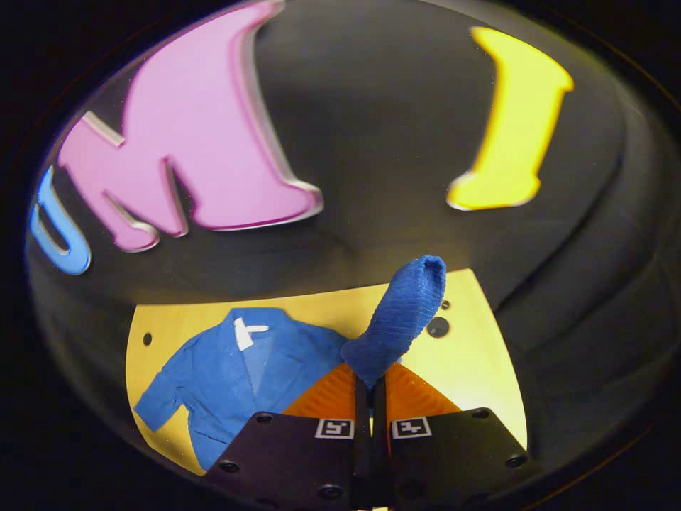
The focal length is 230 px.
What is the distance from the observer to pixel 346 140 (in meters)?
0.20

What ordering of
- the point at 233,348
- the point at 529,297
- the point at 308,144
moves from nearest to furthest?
1. the point at 308,144
2. the point at 233,348
3. the point at 529,297

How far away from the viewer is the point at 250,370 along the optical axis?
16.63 inches

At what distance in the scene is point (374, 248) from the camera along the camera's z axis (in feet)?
1.28

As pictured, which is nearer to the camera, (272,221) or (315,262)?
(272,221)

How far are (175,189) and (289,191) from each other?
158 mm

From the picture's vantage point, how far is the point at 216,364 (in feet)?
1.43

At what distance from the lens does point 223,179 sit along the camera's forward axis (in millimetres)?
230

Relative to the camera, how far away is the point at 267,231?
0.33 metres

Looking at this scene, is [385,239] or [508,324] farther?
[508,324]

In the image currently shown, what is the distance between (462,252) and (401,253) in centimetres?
14.4

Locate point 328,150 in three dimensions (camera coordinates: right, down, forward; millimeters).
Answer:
(-14, -124, 215)

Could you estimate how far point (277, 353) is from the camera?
0.45 m

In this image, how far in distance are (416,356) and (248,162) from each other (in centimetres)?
47.7

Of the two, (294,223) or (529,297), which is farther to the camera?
(529,297)

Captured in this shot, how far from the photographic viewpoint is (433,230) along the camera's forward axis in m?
0.35

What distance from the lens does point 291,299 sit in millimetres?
546

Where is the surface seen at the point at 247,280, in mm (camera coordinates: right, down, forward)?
(-201, 60, 460)

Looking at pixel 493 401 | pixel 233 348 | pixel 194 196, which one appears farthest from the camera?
pixel 233 348

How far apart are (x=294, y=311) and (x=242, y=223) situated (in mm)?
303

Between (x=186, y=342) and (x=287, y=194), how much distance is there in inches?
21.80

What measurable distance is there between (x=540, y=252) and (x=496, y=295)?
309 mm

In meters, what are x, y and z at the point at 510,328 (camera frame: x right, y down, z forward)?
(0.722, 0.355, 0.722)
